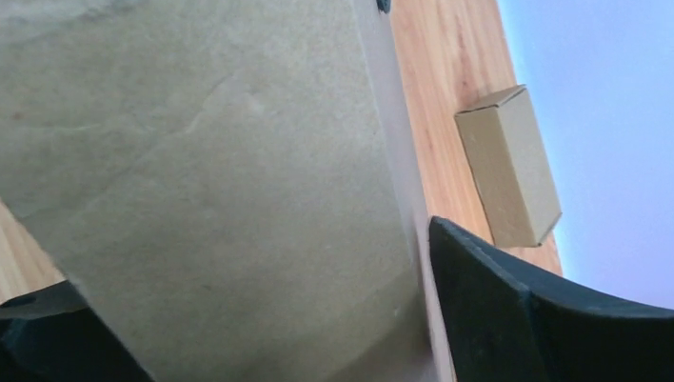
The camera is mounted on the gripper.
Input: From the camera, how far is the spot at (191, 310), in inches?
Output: 3
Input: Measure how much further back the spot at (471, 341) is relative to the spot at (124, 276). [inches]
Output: 2
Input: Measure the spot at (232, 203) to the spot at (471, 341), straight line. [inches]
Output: 3
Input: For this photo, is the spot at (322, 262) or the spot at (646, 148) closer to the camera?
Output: spot at (322, 262)
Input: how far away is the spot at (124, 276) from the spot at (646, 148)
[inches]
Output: 27
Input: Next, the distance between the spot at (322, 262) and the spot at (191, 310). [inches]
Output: 1
